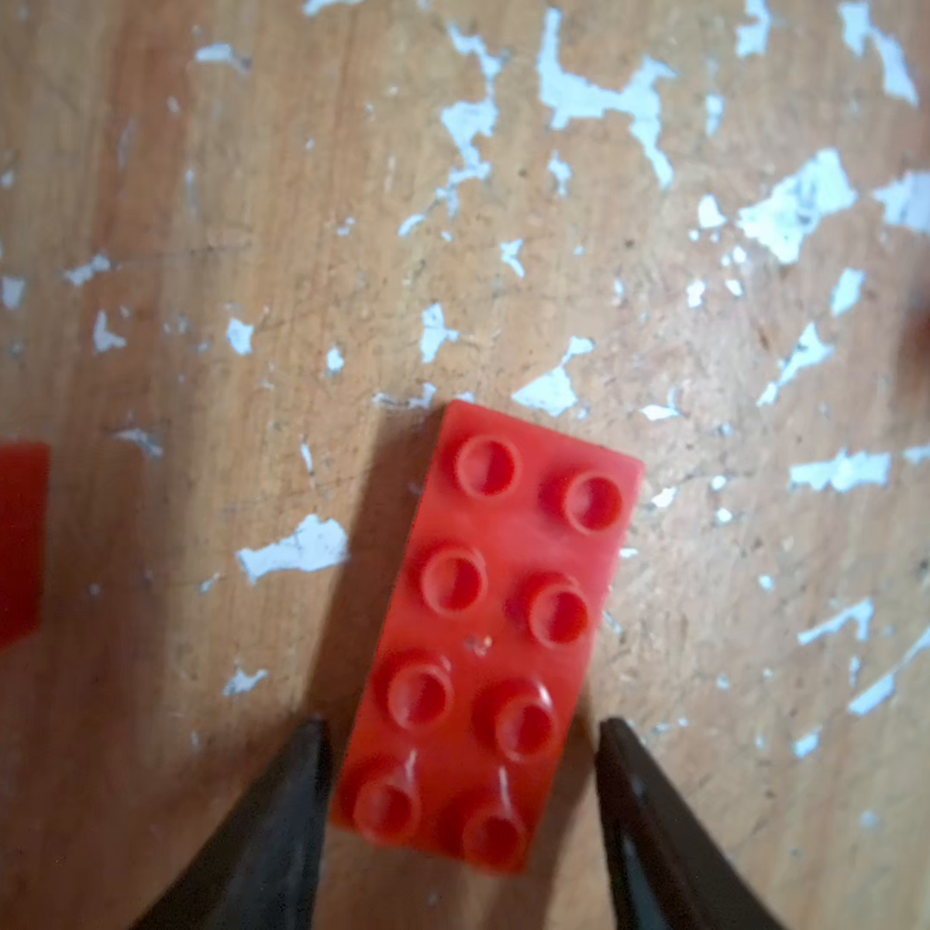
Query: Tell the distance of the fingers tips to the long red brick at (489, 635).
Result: 0.026 meters
